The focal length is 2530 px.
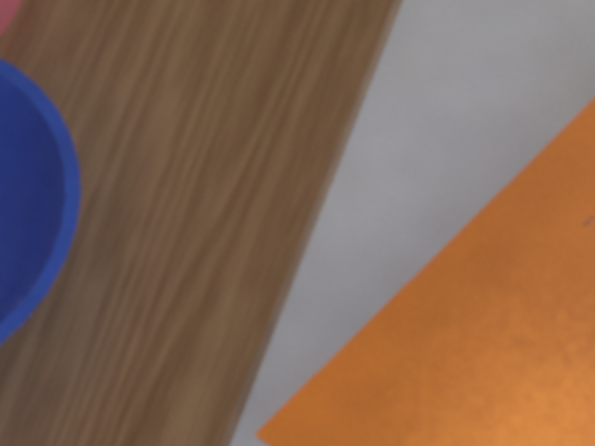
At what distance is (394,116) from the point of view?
1.712 feet

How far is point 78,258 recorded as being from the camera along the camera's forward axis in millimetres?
508

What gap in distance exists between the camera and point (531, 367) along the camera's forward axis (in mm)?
474

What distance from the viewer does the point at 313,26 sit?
52.8 cm

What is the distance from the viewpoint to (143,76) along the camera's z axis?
1.729ft

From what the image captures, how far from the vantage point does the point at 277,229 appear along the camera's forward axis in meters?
0.505

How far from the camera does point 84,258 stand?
19.99 inches

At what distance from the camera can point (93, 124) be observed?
1.716 ft

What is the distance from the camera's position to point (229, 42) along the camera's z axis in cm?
52.8
